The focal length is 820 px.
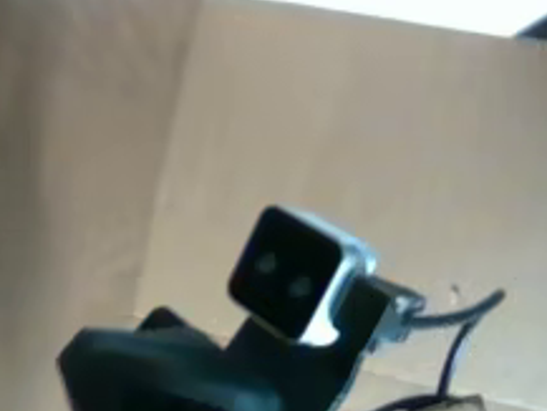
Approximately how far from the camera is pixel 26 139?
0.454 meters

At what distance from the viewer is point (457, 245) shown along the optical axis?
37.89 inches

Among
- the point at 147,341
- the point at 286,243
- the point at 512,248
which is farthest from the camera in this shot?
the point at 512,248

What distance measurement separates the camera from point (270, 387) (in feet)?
0.997

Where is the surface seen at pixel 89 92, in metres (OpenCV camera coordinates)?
(-0.131, -0.081, 0.576)

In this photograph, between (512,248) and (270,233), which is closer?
(270,233)

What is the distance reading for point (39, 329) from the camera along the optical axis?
22.46 inches

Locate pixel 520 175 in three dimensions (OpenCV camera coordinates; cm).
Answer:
(25.5, -3.1, 96.4)

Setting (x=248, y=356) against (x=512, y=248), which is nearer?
(x=248, y=356)

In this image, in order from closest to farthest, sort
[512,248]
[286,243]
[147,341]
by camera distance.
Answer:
[147,341] → [286,243] → [512,248]

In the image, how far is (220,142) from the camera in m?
0.966

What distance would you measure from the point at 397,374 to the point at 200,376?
24.06 inches

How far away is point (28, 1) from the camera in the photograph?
415 millimetres

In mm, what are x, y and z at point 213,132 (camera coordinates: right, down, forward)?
(-73, -85, 966)

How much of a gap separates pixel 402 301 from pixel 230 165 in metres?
0.646

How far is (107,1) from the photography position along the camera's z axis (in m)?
0.573

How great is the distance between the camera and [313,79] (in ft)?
3.163

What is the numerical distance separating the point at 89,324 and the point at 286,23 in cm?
42.2

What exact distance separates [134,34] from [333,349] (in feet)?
1.411

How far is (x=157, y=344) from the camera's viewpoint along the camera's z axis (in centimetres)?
26.6

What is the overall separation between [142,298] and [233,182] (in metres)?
0.174

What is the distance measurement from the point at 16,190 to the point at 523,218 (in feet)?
2.129

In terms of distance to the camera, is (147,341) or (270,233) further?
(270,233)
